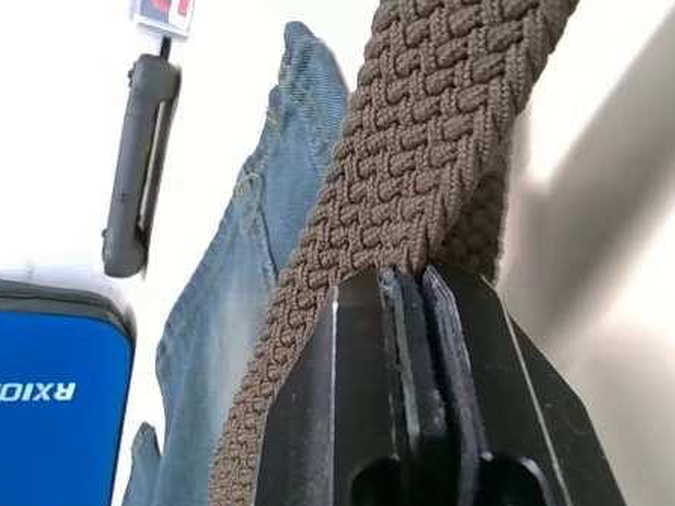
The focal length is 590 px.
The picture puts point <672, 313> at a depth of 101 millimeters.
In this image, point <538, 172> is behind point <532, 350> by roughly 68 millimeters.
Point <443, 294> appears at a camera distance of 80 millimeters.
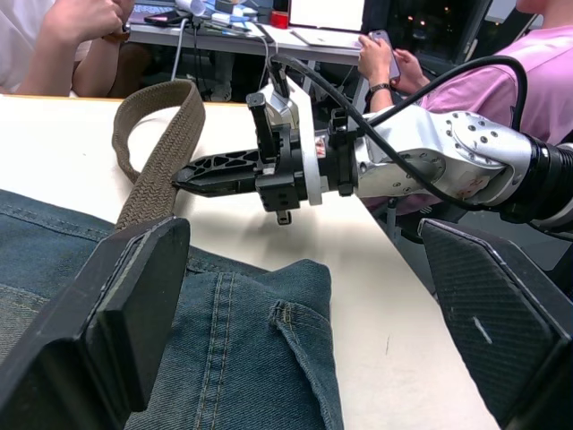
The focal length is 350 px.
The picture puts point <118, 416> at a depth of 65 millimeters.
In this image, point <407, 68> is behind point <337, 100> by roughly 660 millimeters.
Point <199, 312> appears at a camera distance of 216 millimeters.
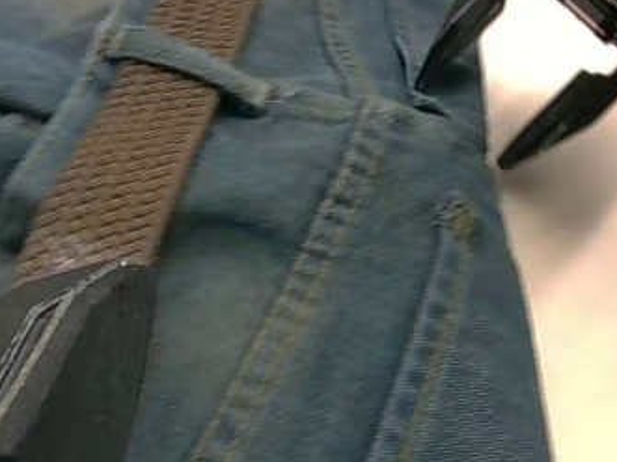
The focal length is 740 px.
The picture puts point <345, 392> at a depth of 207 millimeters.
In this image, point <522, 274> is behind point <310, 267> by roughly 48 millimeters.
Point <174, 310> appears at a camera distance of 209 millimeters.
